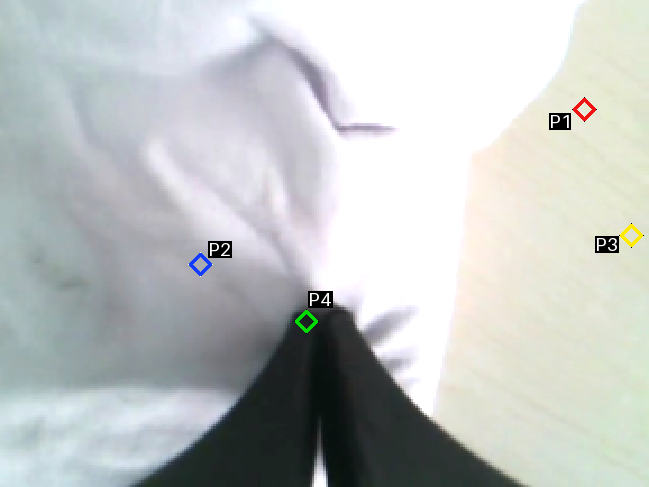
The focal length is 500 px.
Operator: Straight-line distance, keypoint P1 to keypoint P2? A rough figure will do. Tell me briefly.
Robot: Looks like 10 centimeters.
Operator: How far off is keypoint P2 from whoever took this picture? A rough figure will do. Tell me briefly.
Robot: Depth: 12 centimeters.
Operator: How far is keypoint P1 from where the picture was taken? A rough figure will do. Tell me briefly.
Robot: About 12 centimeters from the camera.
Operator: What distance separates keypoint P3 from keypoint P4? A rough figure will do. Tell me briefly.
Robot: Best guess: 8 centimeters.
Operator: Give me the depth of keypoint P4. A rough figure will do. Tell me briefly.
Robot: I'd say 11 centimeters.
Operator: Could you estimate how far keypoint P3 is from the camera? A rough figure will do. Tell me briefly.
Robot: 12 centimeters or so.
